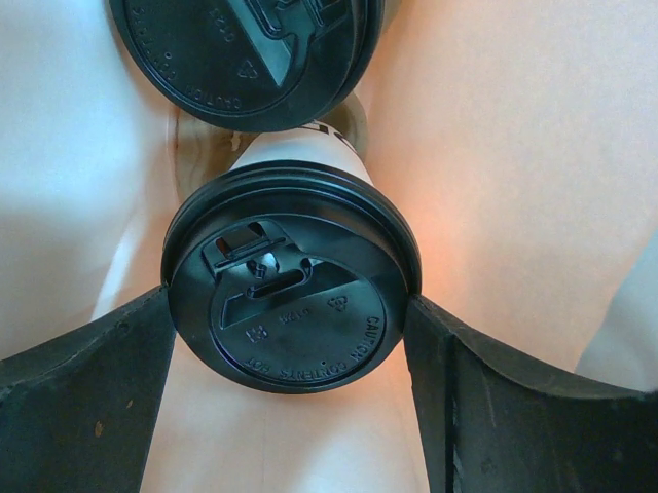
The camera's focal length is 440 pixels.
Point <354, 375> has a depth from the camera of 0.155 m.
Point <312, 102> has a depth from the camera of 0.169 m.
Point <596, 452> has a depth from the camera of 0.054 m.
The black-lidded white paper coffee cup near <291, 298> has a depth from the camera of 0.137 m.
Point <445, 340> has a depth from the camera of 0.101 m.
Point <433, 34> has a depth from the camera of 0.205 m.
